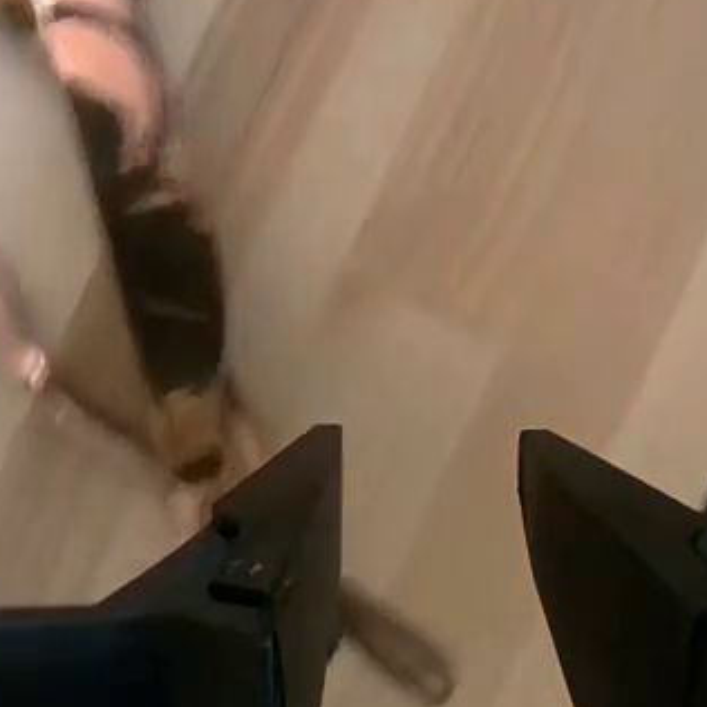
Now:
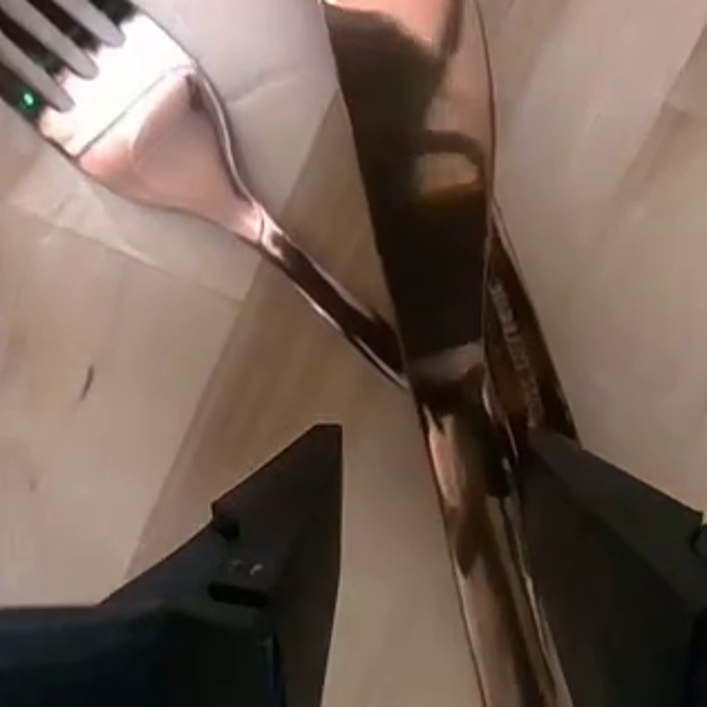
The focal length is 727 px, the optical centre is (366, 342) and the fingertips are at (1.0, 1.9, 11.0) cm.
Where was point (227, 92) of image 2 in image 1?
[15, 269]
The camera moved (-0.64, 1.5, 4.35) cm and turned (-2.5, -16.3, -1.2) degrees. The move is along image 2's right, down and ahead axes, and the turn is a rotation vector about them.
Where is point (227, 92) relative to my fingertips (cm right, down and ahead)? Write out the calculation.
Match in image 1: (15, 269)
Lens distortion: small
Corrected for the turn = (15, 269) rotated by (2.5, 16.3, 1.2) degrees = (245, 240)
Disparity in y = 240 - 92 = 148 px
Pixels from centre = 240 - 342 = -102 px
Depth = (focal length * move down - pixels from centre * move ahead) / disparity = (727 * 1.5 - (-102) * 4.35) / 148 = (1090.5 - (-443.7)) / 148 = 1534.2 / 148 = 10.4 cm
Right of the camera = (x - centre x) * depth / focal length = (227 - 366) * 10.4 / 727 = -2.0 cm
Down from the camera = (y - centre y) * depth / focal length = (92 - 342) * 10.4 / 727 = -3.6 cm
Offset = (right, down, depth) - fingertips = (-2.0, -3.6, 10.4) - (1.0, 1.9, 11.0) = (-3.0, -5.5, -0.6) cm
If I closed now, would that point be between the fingertips? no
